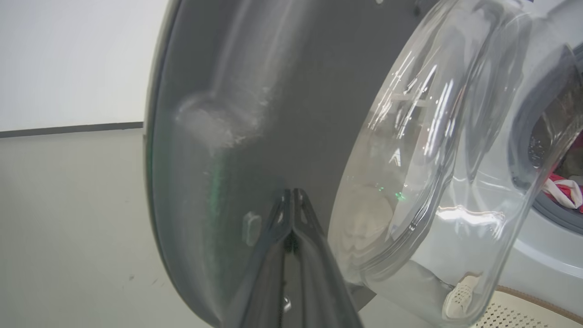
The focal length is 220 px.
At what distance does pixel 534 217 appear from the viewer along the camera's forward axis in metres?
0.40

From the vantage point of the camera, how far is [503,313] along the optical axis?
475 millimetres

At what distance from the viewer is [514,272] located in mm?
446

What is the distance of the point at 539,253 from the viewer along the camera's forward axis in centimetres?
41.0

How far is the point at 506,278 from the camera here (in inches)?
18.22

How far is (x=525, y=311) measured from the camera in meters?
0.45

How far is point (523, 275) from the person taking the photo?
438mm

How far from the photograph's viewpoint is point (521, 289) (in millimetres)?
450
